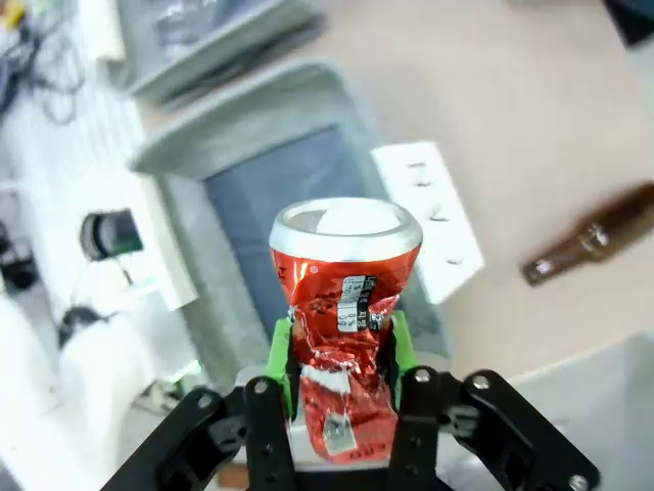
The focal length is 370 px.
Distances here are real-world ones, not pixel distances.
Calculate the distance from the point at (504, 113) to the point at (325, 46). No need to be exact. 20 cm
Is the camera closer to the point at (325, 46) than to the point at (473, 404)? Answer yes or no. no
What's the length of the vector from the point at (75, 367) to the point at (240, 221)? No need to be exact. 26 cm
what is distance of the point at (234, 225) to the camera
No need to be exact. 40 cm
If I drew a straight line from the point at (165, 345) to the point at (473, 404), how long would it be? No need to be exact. 47 cm
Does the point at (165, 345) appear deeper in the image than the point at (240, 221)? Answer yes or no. yes
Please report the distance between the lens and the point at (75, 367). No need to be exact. 33 cm
